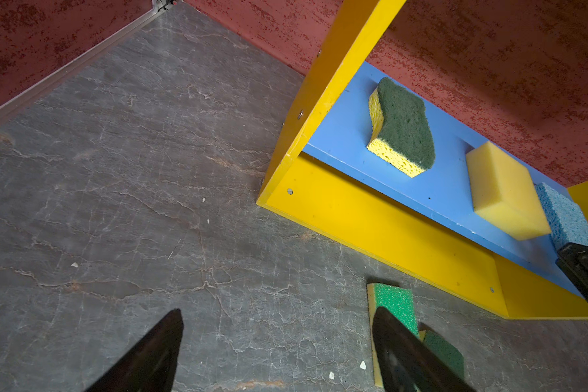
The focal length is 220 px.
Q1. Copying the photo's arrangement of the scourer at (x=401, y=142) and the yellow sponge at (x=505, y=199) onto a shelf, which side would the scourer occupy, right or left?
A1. left

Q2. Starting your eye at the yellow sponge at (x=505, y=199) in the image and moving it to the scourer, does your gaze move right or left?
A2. left

